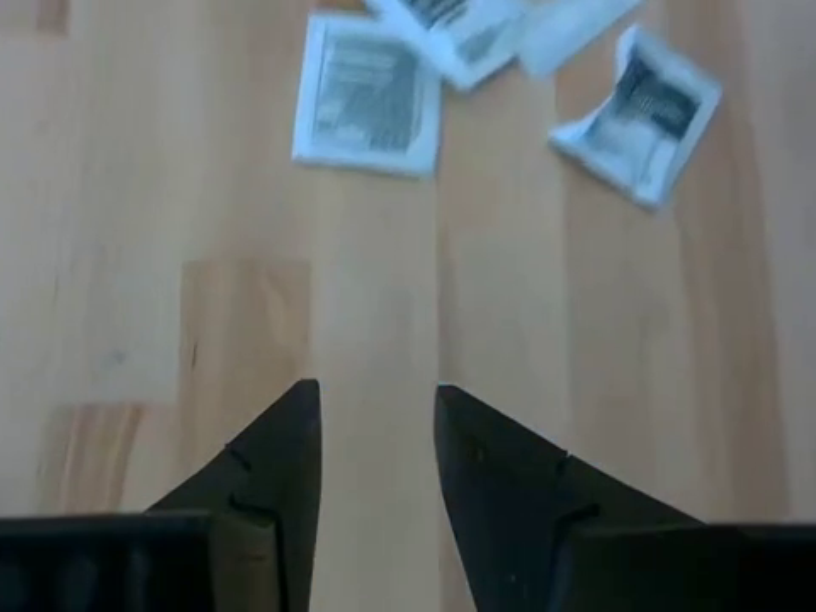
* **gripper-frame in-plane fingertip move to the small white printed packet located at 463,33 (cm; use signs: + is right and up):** [3.6, 8.2]
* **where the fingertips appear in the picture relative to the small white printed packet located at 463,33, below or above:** below
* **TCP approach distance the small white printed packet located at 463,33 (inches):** 4.9
